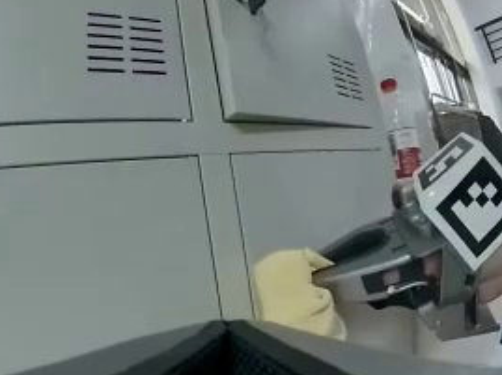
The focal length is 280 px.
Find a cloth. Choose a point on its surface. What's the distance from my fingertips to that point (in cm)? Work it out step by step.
Where the fingertips would meet: pixel (240, 313), depth: about 11.0 cm
Cloth: pixel (295, 291), depth: about 22.3 cm
Ahead = object depth - fingertip depth = 22.3 - 11.0 = 11.3 cm
Right of the fingertips: about 5.5 cm
Down from the fingertips: about 3.7 cm
Straight-line distance = sqrt(ahead^2 + right^2 + down^2) = sqrt(11.3^2 + 5.5^2 + 3.7^2) = 13.1 cm
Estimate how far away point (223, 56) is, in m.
0.258
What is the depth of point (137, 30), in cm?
22.9
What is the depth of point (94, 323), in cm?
17.9
